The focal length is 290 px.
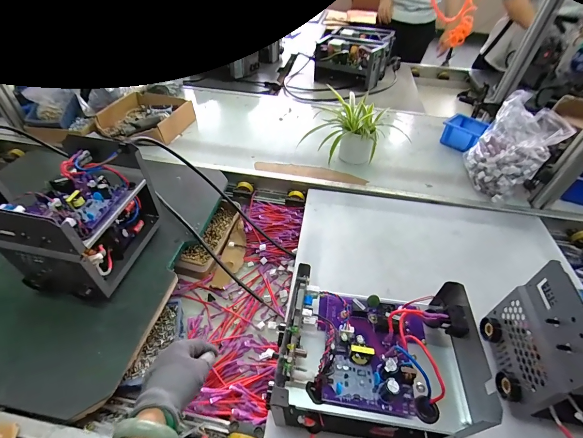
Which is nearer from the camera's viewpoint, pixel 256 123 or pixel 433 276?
pixel 433 276

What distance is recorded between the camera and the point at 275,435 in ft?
1.33

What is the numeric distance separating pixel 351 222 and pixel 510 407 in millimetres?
421

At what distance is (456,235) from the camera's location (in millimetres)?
677

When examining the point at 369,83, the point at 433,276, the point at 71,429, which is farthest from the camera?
the point at 369,83

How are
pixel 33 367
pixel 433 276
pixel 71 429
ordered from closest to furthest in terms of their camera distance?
pixel 71 429, pixel 33 367, pixel 433 276

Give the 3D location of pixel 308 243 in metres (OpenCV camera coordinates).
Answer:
(0.037, 0.054, 0.643)

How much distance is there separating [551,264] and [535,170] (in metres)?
0.46

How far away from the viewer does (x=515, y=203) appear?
75.2cm

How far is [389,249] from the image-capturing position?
2.112ft

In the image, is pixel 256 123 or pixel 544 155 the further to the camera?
pixel 256 123

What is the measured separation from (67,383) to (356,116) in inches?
32.85

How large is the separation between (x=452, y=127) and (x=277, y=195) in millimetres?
599

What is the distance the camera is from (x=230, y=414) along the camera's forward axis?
463mm

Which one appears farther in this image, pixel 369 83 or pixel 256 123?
pixel 369 83

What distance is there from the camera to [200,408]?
18.49 inches

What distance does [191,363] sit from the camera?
39.6cm

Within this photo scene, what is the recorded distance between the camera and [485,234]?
26.57 inches

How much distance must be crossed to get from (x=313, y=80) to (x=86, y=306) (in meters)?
1.21

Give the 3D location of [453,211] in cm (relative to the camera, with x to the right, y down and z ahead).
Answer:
(39.9, -2.0, 71.9)

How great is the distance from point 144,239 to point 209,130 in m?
0.58

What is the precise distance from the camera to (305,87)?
132.0cm

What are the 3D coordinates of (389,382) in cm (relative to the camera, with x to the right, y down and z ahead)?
(10.3, 17.1, 30.6)
